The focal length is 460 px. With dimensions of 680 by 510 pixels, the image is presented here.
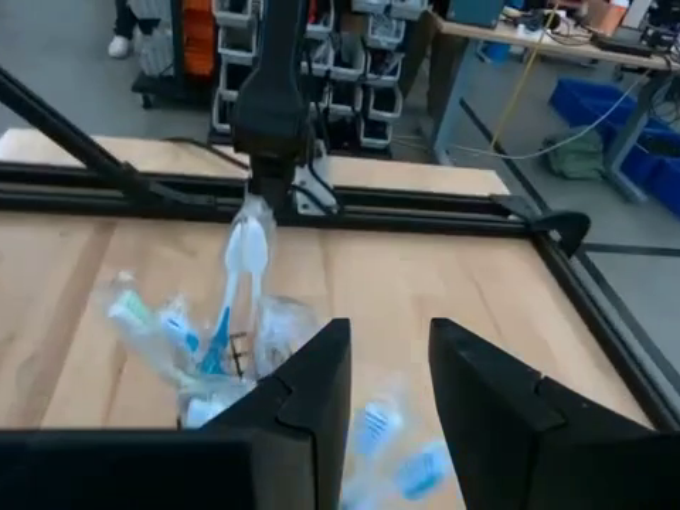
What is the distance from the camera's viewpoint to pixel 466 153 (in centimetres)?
263.3

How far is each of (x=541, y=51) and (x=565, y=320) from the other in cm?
175.0

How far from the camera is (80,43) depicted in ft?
9.425

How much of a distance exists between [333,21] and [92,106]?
4.332 ft

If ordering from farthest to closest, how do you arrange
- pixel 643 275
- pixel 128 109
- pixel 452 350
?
pixel 128 109 → pixel 643 275 → pixel 452 350

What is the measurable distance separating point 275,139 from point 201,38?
2078 millimetres

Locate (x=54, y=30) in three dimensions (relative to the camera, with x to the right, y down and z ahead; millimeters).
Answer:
(-1856, -1461, 2956)

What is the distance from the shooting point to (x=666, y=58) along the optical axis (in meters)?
2.049

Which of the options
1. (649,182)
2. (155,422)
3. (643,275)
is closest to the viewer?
(155,422)

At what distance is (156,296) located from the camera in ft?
1.489

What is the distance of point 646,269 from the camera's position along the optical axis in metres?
2.098

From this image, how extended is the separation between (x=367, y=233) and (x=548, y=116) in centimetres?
318.4

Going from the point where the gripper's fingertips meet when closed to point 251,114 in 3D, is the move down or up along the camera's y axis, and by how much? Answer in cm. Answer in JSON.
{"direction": "up", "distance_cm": 16.3}

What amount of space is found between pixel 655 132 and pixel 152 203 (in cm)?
318.3

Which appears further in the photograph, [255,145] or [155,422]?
[255,145]

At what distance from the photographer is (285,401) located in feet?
0.212

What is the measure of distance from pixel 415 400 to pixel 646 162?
2840 millimetres

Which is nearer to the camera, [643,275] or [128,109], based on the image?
[643,275]

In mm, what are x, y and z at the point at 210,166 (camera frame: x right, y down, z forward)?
(-178, -122, 627)

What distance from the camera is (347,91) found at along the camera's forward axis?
206.7cm

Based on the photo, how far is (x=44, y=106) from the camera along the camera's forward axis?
44.6 cm

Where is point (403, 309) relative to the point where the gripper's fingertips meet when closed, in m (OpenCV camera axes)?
(0.057, 0.040, 0.388)

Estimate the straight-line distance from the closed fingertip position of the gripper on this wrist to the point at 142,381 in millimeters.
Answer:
338

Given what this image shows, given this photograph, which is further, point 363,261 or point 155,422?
point 363,261

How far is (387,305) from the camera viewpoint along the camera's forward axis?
0.498 meters

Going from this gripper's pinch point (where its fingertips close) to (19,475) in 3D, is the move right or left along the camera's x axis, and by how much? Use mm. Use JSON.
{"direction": "left", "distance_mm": 37}

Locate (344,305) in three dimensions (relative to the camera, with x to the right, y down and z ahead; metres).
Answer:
(0.005, 0.054, 0.488)
